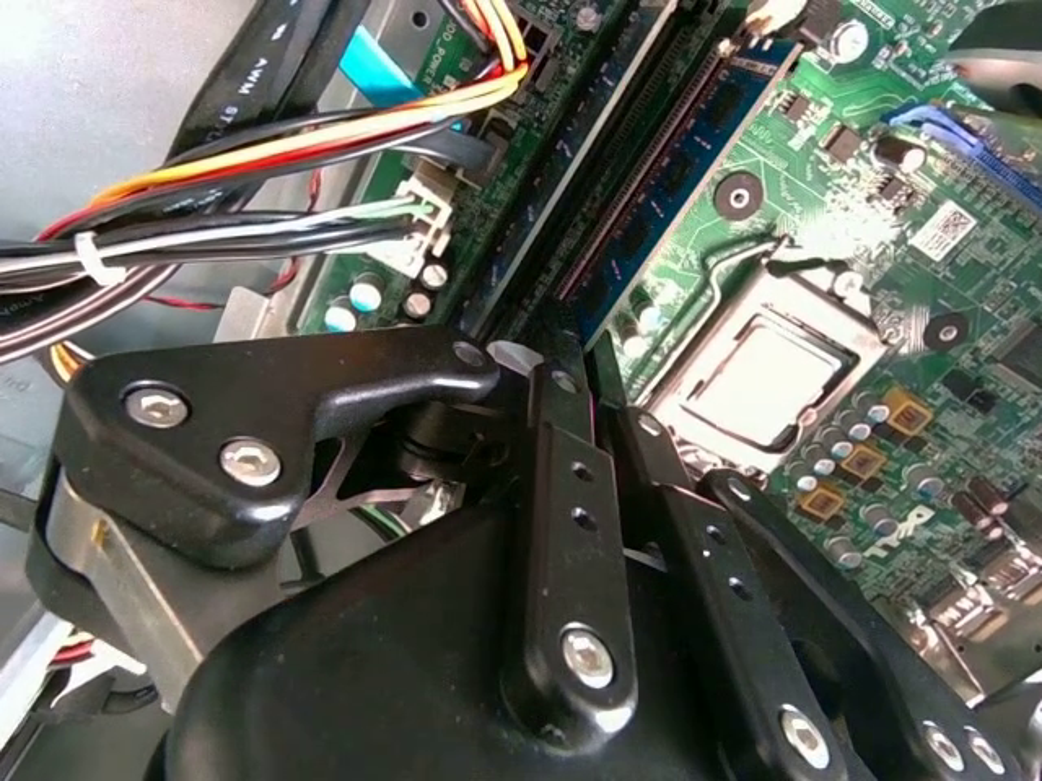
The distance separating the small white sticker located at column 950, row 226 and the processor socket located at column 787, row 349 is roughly five centimetres.
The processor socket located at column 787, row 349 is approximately six centimetres in width.
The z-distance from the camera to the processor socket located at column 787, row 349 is seventeen centimetres.
